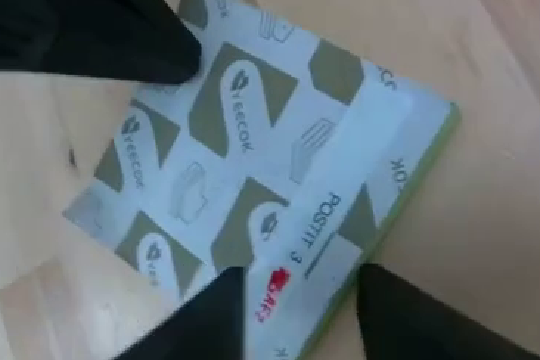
planar TCP move to the packet at 255,186: 1.0 cm left, then 1.8 cm up
